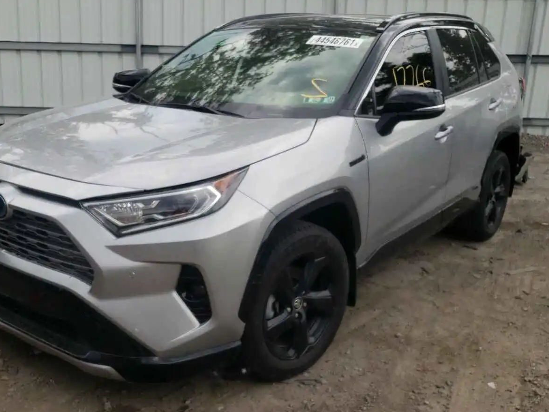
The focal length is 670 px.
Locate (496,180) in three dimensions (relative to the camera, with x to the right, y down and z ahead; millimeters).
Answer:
(1778, -203, 5464)

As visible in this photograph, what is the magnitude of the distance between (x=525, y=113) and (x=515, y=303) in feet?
20.5

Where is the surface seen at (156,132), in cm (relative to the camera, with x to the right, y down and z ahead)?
(-57, -36, 325)

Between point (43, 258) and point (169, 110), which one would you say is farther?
point (169, 110)

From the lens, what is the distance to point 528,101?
393 inches

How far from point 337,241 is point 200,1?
6.62 metres

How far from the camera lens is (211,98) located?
3758 mm

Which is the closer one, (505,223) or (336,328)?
(336,328)

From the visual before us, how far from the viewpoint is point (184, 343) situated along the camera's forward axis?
9.01ft

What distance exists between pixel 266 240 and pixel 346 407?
3.08 ft

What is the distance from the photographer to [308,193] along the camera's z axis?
3.11m

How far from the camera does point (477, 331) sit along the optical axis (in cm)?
405

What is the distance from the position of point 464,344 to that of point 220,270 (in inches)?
72.2

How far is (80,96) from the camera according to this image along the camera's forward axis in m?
9.35

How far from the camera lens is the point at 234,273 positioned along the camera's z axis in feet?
9.14

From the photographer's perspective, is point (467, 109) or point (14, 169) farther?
point (467, 109)

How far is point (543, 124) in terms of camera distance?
33.0 ft

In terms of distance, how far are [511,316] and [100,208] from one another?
280cm

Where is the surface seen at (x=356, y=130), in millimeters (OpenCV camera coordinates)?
(423, -391, 3495)

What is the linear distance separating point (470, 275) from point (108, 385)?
2794 millimetres

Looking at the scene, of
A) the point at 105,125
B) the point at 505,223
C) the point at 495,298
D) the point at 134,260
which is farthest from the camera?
the point at 505,223

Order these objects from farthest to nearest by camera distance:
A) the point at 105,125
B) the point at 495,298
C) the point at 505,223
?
the point at 505,223 > the point at 495,298 > the point at 105,125

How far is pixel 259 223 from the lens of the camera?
2.85 metres
